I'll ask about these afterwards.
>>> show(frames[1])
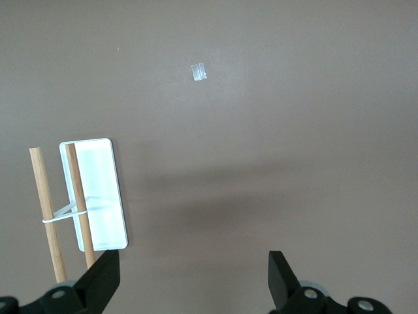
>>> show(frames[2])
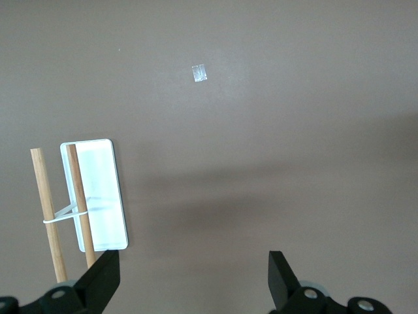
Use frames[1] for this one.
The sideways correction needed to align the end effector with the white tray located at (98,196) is 9 inches to the left.
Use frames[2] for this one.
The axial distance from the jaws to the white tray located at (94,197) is 14 inches.
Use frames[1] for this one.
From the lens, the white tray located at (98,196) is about 21 inches away.
